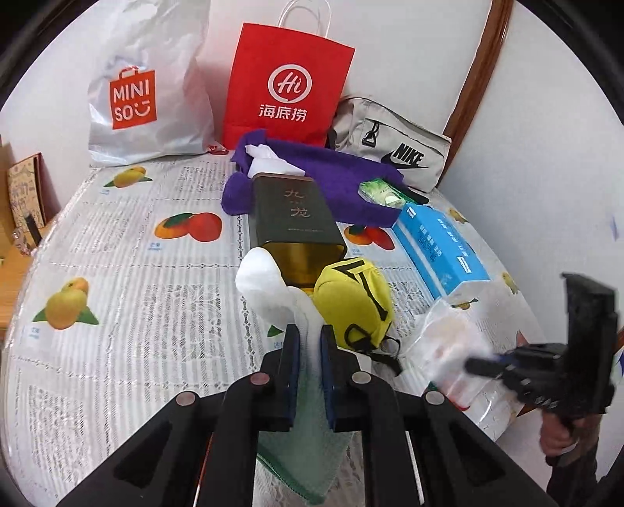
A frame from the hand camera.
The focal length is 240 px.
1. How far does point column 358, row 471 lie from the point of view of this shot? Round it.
13 centimetres.
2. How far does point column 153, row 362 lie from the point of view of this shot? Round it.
15 centimetres.
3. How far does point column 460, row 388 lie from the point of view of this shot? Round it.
18 centimetres.
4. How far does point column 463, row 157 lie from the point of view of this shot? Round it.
65 centimetres.
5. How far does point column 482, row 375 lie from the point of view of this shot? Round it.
16 centimetres.
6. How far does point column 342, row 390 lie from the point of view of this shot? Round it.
7 centimetres.
